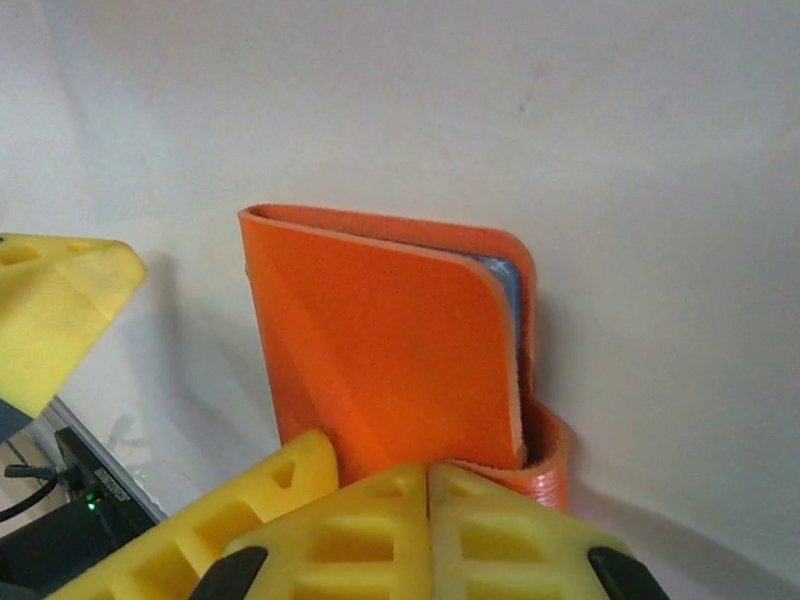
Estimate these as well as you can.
**Question:** My fingers vs the orange-red card holder seen at [384, 342]: how far apart, left to right? Reply in plain English.
**Answer:** Taken left-right from the claw, the orange-red card holder seen at [384, 342] is located 0.8 cm to the left.

**Question:** how far ahead along the gripper direction is the orange-red card holder seen at [384, 342]
Reply in plain English.
**Answer:** To be level with the orange-red card holder seen at [384, 342], the gripper must still advance 1.4 cm.

